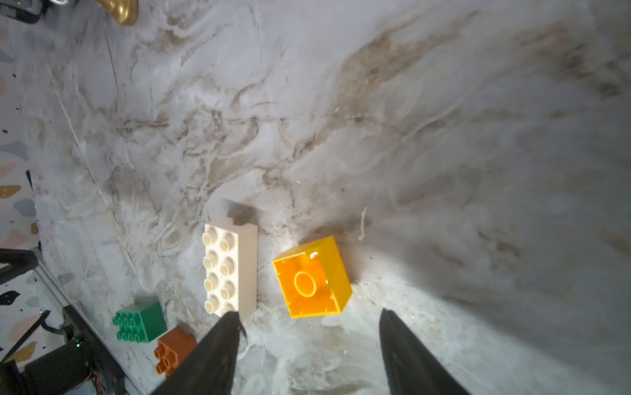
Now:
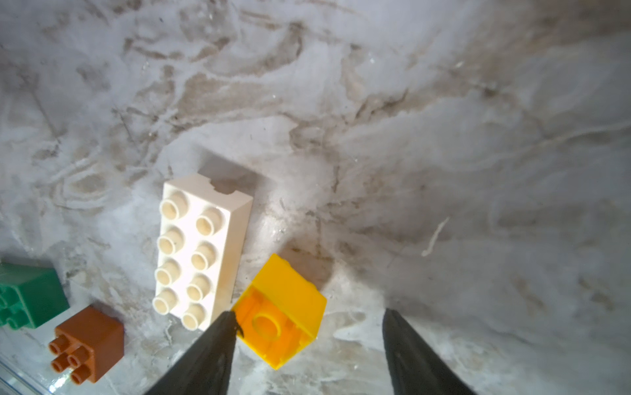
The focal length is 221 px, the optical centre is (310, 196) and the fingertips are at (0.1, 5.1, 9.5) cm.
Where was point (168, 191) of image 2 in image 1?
[206, 228]
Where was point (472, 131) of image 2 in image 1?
[358, 145]
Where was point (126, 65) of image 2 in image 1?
[184, 164]
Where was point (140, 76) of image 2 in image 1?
[190, 167]
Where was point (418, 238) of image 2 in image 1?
[352, 227]
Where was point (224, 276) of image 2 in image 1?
[242, 281]
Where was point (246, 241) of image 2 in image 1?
[258, 256]
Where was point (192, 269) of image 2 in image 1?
[223, 277]
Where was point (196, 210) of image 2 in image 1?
[220, 237]
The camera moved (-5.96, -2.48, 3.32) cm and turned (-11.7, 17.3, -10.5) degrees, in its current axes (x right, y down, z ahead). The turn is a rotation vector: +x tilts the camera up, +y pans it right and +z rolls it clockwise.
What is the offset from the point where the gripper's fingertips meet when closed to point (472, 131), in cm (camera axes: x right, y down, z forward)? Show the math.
Same point in image 1: (358, 145)
Lens distortion: small
Corrected for the turn = (358, 145) rotated by (11.7, -17.3, 10.5) degrees = (305, 101)
Parallax in x = 305 - 472 = -167 px
Pixels from centre = 305 - 310 = -5 px
Depth = (focal length * move right - pixels from centre * move ahead) / parallax = (221 * (-5.96) - (-5) * 3.32) / (-167) = (-1317.16 - (-16.6)) / (-167) = -1300.56 / (-167) = 7.8 cm
Right of the camera ~ 5.7 cm
Down from the camera ~ -2.1 cm
From the fingertips = (right, down, depth) - fingertips = (5.7, -2.1, 7.8) - (0.1, 5.1, 9.5) = (5.6, -7.2, -1.7) cm
Would closing now pinch that exact spot? no
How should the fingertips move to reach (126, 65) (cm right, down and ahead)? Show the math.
Same point in image 1: (184, 164)
Lens distortion: small
Corrected for the turn = (184, 164) rotated by (11.7, -17.3, 10.5) degrees = (74, 60)
Parallax in x = 74 - 126 = -52 px
Pixels from centre = 74 - 310 = -236 px
Depth = (focal length * move right - pixels from centre * move ahead) / parallax = (221 * (-5.96) - (-236) * 3.32) / (-52) = (-1317.16 - (-783.52)) / (-52) = -533.64 / (-52) = 10.3 cm
Right of the camera ~ -8.6 cm
Down from the camera ~ -5.7 cm
From the fingertips = (right, down, depth) - fingertips = (-8.6, -5.7, 10.3) - (0.1, 5.1, 9.5) = (-8.7, -10.8, 0.8) cm
Would closing now pinch that exact spot? no
